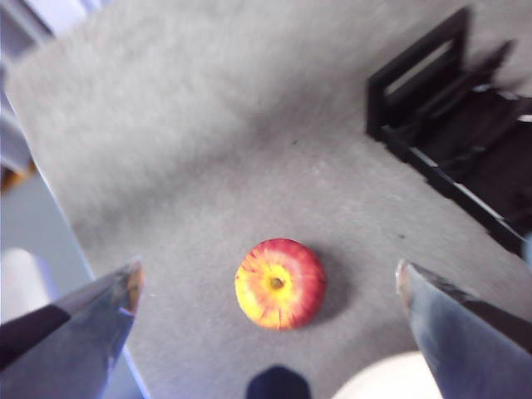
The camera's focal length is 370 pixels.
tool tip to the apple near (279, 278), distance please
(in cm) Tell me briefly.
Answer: 14.3 centimetres away.
